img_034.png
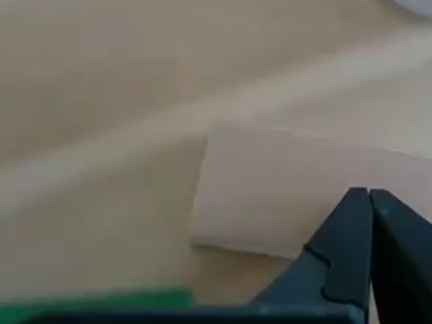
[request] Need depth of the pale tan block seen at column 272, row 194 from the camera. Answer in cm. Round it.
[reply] 13 centimetres.
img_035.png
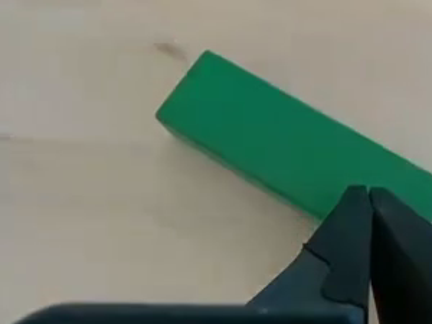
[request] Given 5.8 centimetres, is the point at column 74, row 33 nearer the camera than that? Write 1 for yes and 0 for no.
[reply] 0
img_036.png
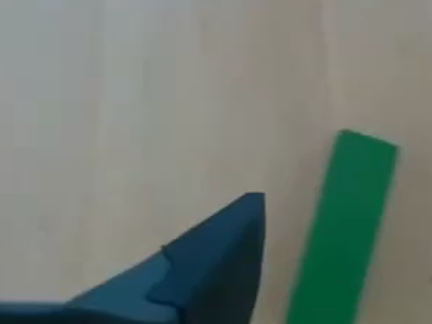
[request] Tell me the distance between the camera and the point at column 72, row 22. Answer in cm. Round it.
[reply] 22 centimetres.
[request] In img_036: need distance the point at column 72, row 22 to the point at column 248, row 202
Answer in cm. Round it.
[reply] 16 centimetres.
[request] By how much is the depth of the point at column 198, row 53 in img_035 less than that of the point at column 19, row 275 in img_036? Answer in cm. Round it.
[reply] 7 centimetres.
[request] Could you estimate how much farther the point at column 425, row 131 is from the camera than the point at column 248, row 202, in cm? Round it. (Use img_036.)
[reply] 9 centimetres.
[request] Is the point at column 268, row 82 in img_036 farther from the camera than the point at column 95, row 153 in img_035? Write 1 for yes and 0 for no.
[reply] 1
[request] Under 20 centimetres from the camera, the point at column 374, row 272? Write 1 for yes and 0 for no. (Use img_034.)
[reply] 1
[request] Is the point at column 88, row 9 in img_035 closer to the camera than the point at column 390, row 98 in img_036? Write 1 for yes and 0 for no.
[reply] 1
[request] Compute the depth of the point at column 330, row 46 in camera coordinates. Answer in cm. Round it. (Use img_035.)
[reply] 12 centimetres.
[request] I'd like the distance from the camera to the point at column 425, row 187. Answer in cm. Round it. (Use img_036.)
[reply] 19 centimetres.
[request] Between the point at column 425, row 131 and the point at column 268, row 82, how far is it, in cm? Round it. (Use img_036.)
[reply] 7 centimetres.
